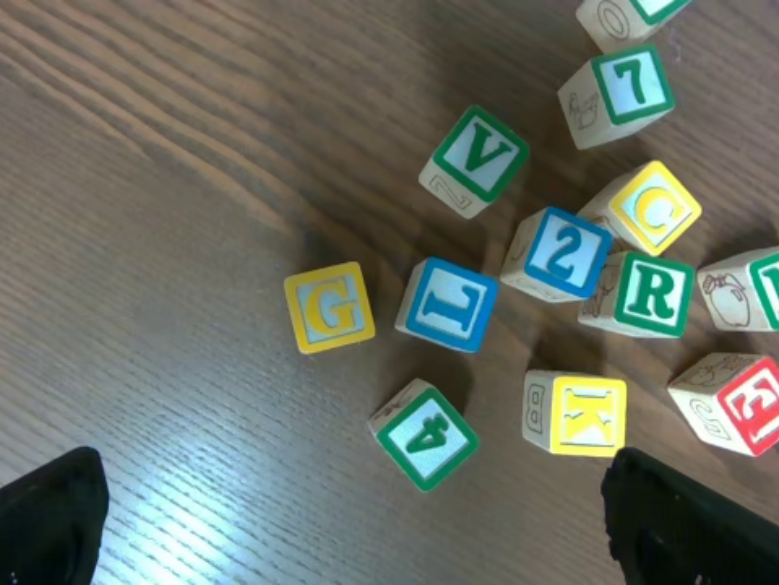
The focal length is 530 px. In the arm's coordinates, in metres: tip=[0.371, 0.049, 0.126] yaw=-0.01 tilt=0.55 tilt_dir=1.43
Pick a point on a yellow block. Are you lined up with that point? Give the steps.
Yellow block: at (331, 314)
Where the gripper would land: (323, 398)
Offset right in the image ≈ 0.002 m
Offset up in the image ≈ 0.035 m
Image right, in the arm's axes = (cos(yaw), sin(yaw)) = (cos(-0.01), sin(-0.01)) = (1.000, -0.010)
Image up, in the arm's axes = (-sin(yaw), cos(yaw)) = (0.010, 1.000)
Move = offset right · image right + offset up · image up = 0.002 · (1.000, -0.010) + 0.035 · (0.010, 1.000) = (0.002, 0.035) m
New position = tip + move = (0.371, 0.049) + (0.002, 0.035) = (0.373, 0.084) m
Length of the move = √(0.002² + 0.035²) = 0.035 m
Lined up (within 0.02 m)? 0.035 ≥ 0.02, so no
